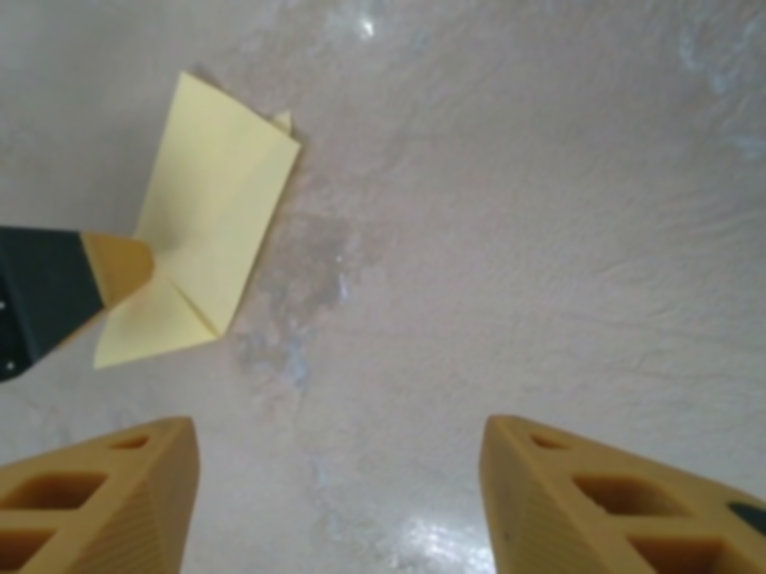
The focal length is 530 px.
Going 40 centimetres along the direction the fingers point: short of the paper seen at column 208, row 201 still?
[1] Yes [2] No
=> 2
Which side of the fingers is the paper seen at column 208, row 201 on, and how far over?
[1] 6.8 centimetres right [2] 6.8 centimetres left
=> 2
